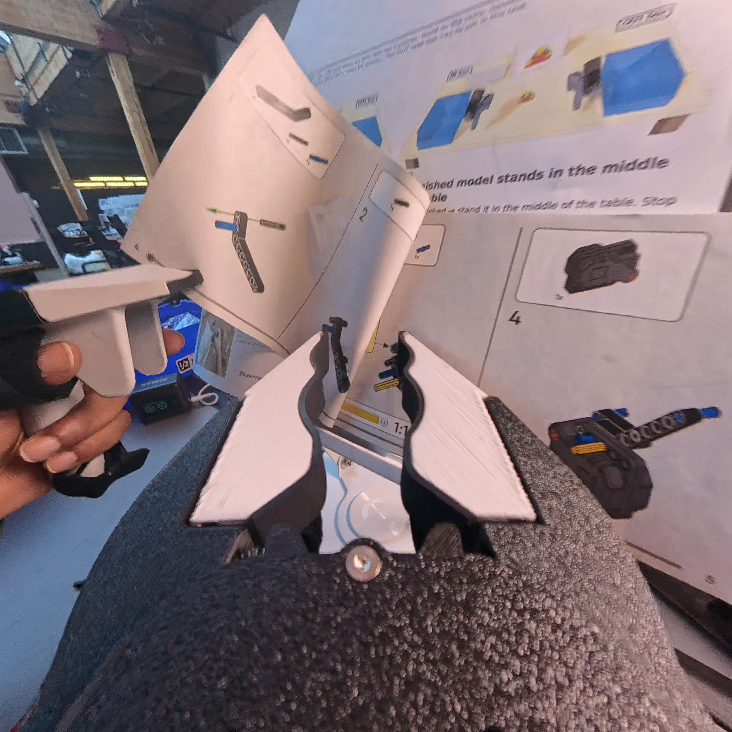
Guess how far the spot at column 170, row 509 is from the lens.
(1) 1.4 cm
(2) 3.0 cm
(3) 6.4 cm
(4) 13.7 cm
(3)
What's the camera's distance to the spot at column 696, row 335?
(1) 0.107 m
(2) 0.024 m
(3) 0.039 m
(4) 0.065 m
(1)
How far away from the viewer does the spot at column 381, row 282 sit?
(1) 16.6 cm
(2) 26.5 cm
(1)
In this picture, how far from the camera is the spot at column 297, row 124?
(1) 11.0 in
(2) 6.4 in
(2)
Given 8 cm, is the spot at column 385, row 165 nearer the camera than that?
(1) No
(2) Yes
(1)
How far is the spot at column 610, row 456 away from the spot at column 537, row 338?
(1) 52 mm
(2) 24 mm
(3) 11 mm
(1)
